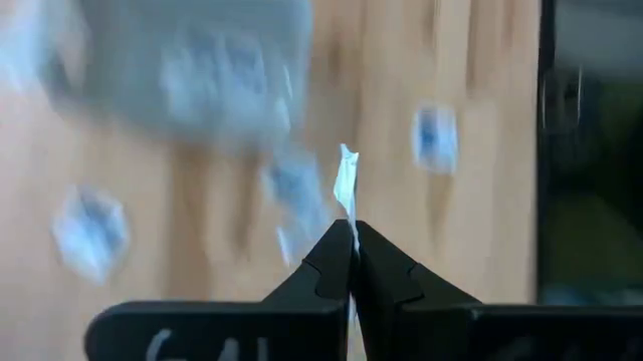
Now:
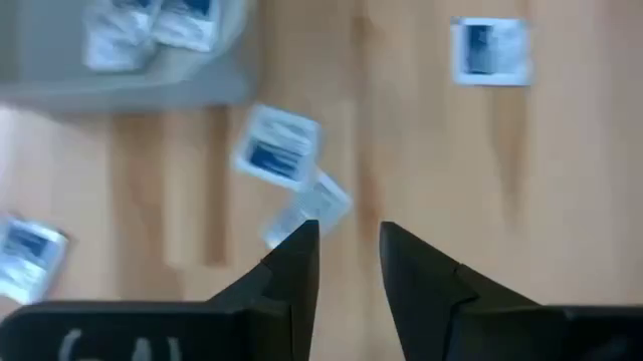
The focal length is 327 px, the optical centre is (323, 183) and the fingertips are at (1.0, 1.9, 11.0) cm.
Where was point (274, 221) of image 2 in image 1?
[284, 229]
